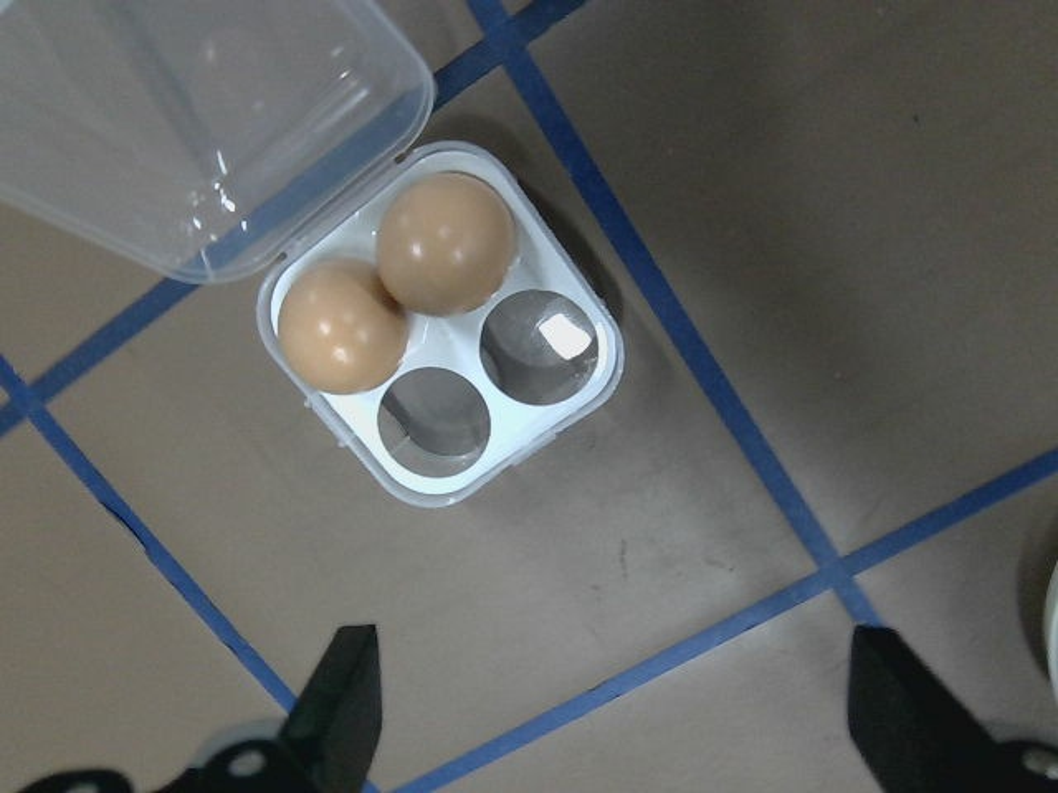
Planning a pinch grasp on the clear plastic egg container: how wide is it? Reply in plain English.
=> Roughly 4.0 in.
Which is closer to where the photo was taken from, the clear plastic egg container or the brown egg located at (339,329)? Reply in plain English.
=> That's the brown egg.
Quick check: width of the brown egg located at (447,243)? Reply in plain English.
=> 1.6 in
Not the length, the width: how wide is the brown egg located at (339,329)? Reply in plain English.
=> It's about 1.5 in across.
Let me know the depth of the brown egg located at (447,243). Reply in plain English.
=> That's 8.8 in.
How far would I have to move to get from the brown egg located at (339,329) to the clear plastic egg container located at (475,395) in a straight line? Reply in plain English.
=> My estimate is 2.5 in.
